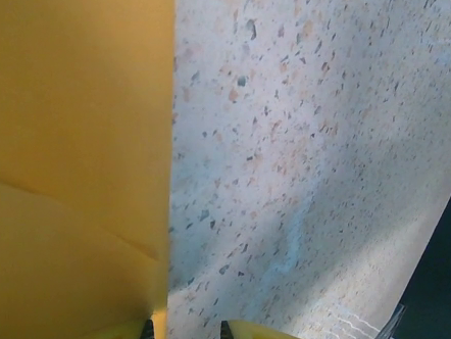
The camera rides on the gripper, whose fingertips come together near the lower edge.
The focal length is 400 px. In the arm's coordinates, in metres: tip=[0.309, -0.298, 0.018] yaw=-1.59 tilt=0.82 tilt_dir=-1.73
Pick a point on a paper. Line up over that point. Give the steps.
Paper: at (6, 152)
Where the gripper would land: (160, 317)
Gap right in the image ≈ -0.025 m
Gap up in the image ≈ 0.056 m
Image right, in the arm's axes = (cos(yaw), sin(yaw)) = (cos(-1.59), sin(-1.59)) = (-0.019, -1.000)
Image up, in the arm's axes = (-sin(yaw), cos(yaw)) = (1.000, -0.019)
Move = gap right × image right + gap up × image up = -0.025 × (-0.019, -1.000) + 0.056 × (1.000, -0.019) = (0.056, 0.024) m
New position = tip + move = (0.309, -0.298) + (0.056, 0.024) = (0.365, -0.274) m
Length of the move = √(0.056² + 0.024²) = 0.061 m
Lined up to begin with (within 0.02 m)? 0.061 ≥ 0.02, so no
